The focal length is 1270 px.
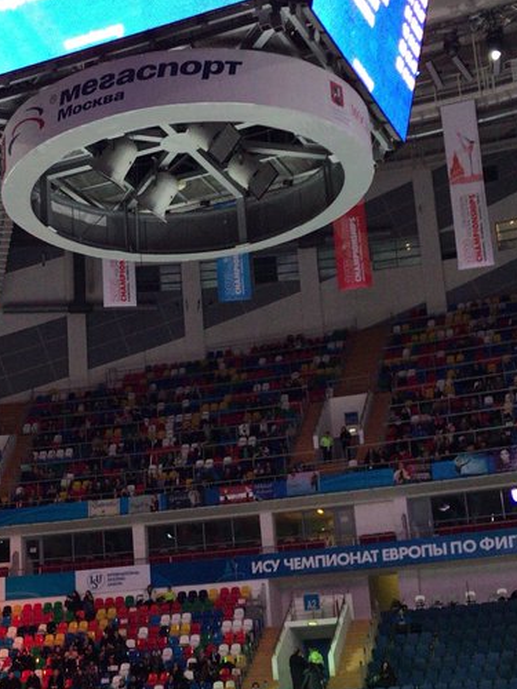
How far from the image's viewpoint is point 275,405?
42.4 m

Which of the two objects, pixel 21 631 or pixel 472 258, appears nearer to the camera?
pixel 472 258

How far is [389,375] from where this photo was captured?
42.1 metres

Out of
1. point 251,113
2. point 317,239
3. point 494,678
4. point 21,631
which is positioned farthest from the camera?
point 317,239

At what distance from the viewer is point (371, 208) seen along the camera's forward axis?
46293 mm

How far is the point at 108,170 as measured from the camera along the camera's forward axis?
43.8 ft

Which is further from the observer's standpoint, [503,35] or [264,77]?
[503,35]

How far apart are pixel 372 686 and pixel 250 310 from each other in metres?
18.7

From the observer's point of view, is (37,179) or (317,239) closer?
(37,179)

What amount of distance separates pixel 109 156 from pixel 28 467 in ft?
99.7

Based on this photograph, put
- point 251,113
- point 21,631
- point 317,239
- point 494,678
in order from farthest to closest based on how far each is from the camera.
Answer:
point 317,239, point 21,631, point 494,678, point 251,113

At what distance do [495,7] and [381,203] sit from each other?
14651 mm

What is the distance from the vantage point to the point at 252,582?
36.7m

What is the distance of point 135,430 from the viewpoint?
142ft

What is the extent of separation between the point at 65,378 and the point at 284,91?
36203 mm

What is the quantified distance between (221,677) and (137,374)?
16924mm

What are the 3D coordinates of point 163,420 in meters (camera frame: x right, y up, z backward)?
(-3.24, -2.60, -43.04)

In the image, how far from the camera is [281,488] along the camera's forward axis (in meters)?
37.2

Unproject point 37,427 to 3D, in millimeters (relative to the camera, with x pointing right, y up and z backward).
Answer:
(-7830, -2961, -44594)

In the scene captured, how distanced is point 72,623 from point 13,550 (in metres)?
5.31

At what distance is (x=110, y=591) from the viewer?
3751cm

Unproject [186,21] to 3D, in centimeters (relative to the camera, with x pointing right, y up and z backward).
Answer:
(-66, 290, -1157)

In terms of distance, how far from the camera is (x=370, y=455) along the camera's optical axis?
38018 millimetres
